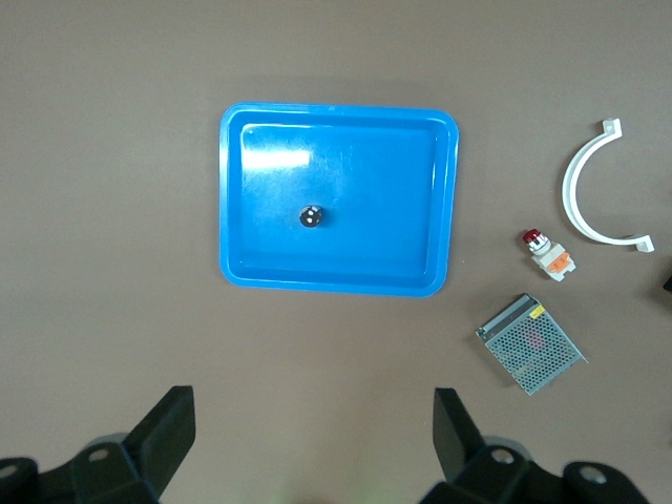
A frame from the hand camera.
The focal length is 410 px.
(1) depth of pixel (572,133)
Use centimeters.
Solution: 58 centimeters.
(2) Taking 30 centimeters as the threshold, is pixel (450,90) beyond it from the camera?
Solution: yes
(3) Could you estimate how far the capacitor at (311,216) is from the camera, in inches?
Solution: It's 22 inches away.
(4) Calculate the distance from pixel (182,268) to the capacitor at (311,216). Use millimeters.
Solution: They're about 230 millimeters apart.
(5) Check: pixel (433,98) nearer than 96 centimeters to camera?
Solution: yes
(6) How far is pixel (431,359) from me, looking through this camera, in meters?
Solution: It's 0.64 meters away.
